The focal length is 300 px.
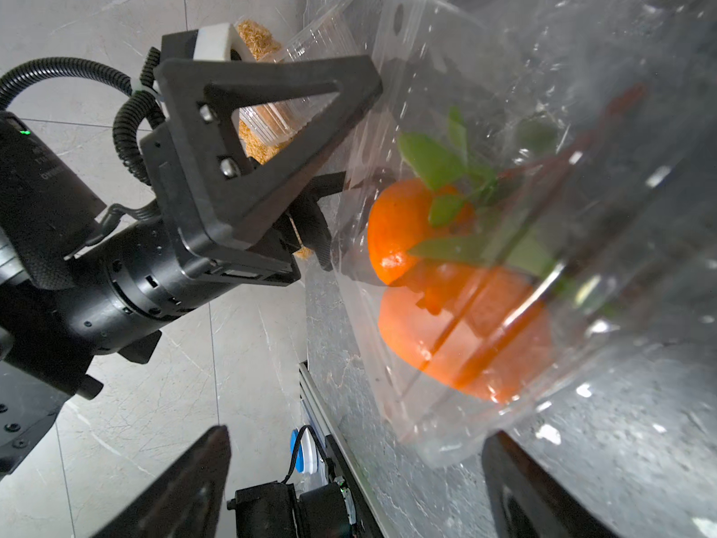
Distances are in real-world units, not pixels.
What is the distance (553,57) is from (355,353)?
300 millimetres

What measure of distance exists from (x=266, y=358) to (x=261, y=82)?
58.5 centimetres

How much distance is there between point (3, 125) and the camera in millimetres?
137

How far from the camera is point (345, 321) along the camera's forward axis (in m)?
0.378

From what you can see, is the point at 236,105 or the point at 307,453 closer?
the point at 236,105

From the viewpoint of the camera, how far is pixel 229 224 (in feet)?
0.331

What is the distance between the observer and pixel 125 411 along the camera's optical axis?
54.4cm

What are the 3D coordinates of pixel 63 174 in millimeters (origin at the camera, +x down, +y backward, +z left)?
(-45, -156, 152)

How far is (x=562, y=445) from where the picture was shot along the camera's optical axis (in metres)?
0.135

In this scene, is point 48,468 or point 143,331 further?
point 48,468

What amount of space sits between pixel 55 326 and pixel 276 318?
1.550ft

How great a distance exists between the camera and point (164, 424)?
1.876 feet

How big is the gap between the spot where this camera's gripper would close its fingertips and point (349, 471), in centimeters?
34.7

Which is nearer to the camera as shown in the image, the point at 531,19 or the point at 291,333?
the point at 531,19

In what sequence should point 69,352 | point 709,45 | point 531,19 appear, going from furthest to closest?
point 69,352 > point 531,19 > point 709,45

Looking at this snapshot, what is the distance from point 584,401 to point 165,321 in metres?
0.208

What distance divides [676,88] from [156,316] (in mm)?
232

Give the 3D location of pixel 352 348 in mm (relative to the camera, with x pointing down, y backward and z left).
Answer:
(90, -364, 8)

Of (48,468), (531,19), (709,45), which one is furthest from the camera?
(48,468)

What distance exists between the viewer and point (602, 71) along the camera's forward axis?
11.2cm

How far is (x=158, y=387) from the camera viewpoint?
1.833ft

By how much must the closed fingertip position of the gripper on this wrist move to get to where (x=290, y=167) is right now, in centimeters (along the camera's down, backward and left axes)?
(-8.5, -1.4, 2.5)

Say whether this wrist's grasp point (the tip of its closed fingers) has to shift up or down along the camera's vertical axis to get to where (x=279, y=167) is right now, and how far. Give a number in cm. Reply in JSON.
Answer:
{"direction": "up", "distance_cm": 8.5}

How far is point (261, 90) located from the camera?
0.379ft

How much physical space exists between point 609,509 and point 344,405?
1.042 feet

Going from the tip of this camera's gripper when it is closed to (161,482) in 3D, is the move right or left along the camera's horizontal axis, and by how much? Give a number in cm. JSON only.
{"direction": "left", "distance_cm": 4.5}

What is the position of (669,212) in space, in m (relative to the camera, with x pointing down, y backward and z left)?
(-0.017, -0.097, -0.101)
